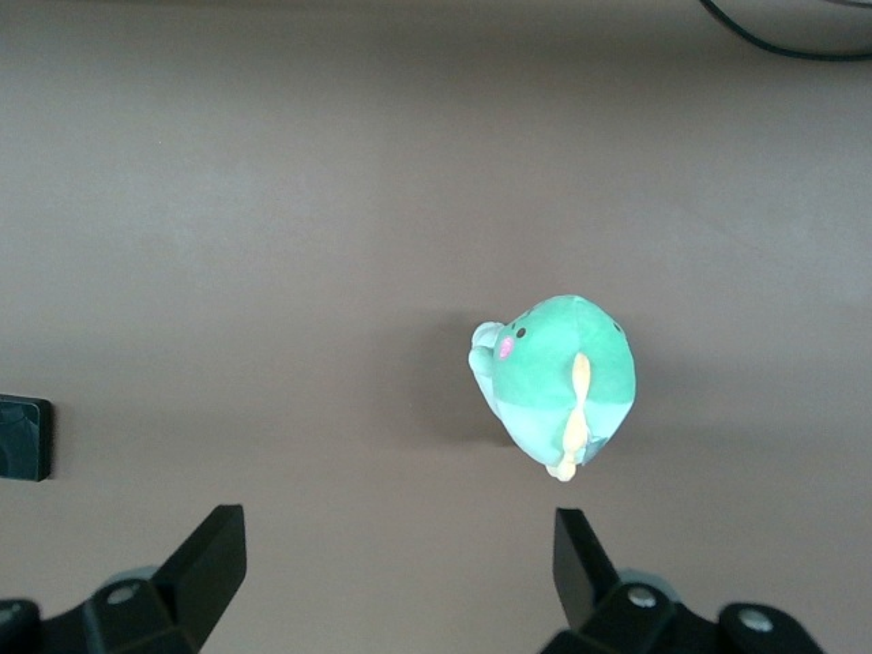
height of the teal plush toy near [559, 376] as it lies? 0.184 meters
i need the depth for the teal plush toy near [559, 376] 0.354 meters
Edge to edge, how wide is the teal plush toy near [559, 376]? 0.105 meters
